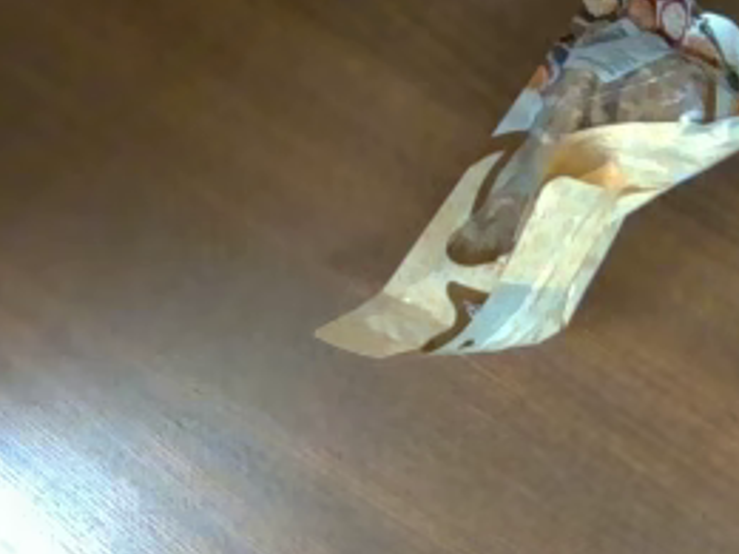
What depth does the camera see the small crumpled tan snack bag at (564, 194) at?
The z-distance from the camera to the small crumpled tan snack bag at (564, 194) is 0.319 m.
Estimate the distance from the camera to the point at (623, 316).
In camera coordinates, the point at (623, 316) has a depth of 0.398 m.
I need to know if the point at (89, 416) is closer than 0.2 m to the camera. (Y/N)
N
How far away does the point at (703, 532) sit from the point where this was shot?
Measured from the camera, the point at (703, 532) is 0.374 m away.
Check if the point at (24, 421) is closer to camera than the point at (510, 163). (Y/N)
N
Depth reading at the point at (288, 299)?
Seen from the camera, the point at (288, 299) lies at a depth of 0.450 m.
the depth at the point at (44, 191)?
The distance between the lens and the point at (44, 191) is 0.499 m.
